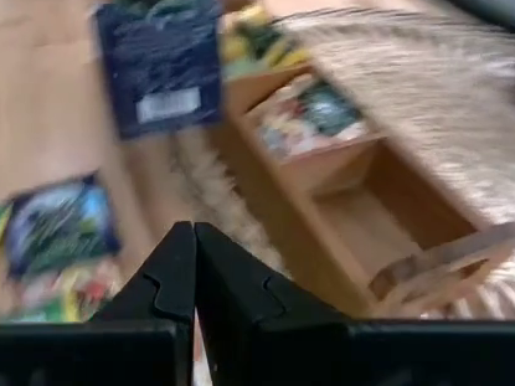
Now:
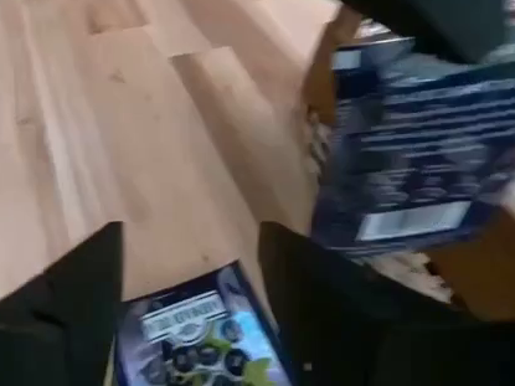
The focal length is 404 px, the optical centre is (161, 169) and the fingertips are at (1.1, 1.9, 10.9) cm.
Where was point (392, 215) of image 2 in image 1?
[155, 101]
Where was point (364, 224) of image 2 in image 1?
[139, 110]
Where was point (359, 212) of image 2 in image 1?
[133, 103]
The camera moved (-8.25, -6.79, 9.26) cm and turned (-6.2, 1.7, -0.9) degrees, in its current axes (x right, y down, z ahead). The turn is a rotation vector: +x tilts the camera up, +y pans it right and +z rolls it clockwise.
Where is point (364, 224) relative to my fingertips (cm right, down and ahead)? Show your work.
In image 1: (139, 110)
Lens distortion: small
Corrected for the turn = (139, 110) rotated by (6.2, -1.7, 0.9) degrees = (128, 64)
Shift in x = 128 - 364 = -236 px
Pixels from centre = 128 - 161 = -33 px
Depth = (focal length * move right - pixels from centre * move ahead) / shift = (404 * (-8.25) - (-33) * 9.26) / (-236) = (-3333 - (-305.58)) / (-236) = -3027.42 / (-236) = 12.8 cm
Right of the camera = (x - centre x) * depth / focal length = (364 - 161) * 12.8 / 404 = 6.4 cm
Down from the camera = (y - centre y) * depth / focal length = (224 - 169) * 12.8 / 404 = 1.7 cm
Offset = (right, down, depth) - fingertips = (6.4, 1.7, 12.8) - (1.1, 1.9, 10.9) = (5.3, -0.2, 1.9) cm
Between the fingers? no
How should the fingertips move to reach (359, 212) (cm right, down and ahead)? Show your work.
In image 1: (133, 103)
Lens distortion: small
Corrected for the turn = (133, 103) rotated by (6.2, -1.7, 0.9) degrees = (122, 56)
Shift in x = 122 - 359 = -237 px
Pixels from centre = 122 - 161 = -39 px
Depth = (focal length * move right - pixels from centre * move ahead) / shift = (404 * (-8.25) - (-39) * 9.26) / (-237) = (-3333 - (-361.14)) / (-237) = -2971.86 / (-237) = 12.5 cm
Right of the camera = (x - centre x) * depth / focal length = (359 - 161) * 12.5 / 404 = 6.1 cm
Down from the camera = (y - centre y) * depth / focal length = (212 - 169) * 12.5 / 404 = 1.3 cm
Offset = (right, down, depth) - fingertips = (6.1, 1.3, 12.5) - (1.1, 1.9, 10.9) = (5.0, -0.6, 1.6) cm
Between the fingers? no
